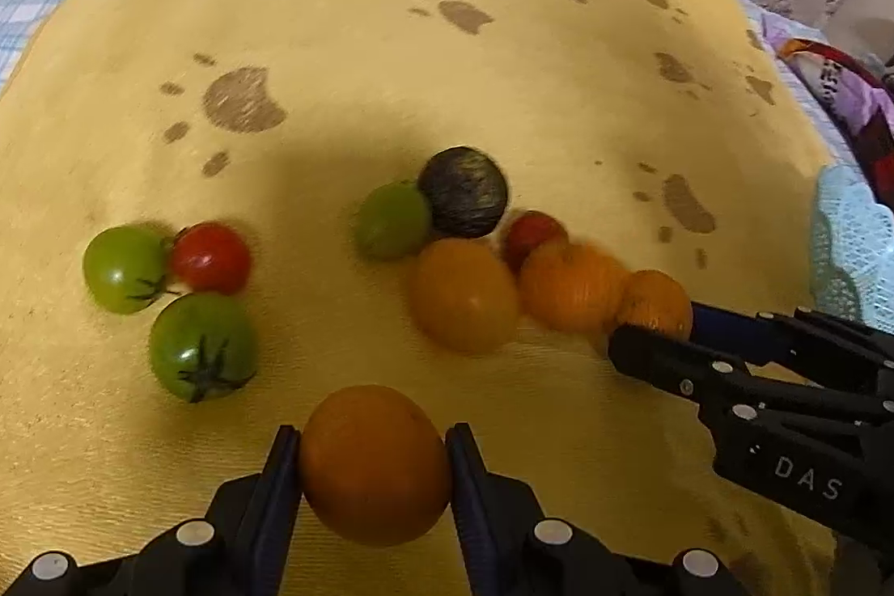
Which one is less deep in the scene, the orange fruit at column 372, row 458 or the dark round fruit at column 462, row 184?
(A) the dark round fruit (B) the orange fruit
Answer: B
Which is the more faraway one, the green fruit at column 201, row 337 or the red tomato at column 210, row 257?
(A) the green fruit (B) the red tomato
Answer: B
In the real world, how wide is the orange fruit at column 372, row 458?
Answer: 1.3 inches
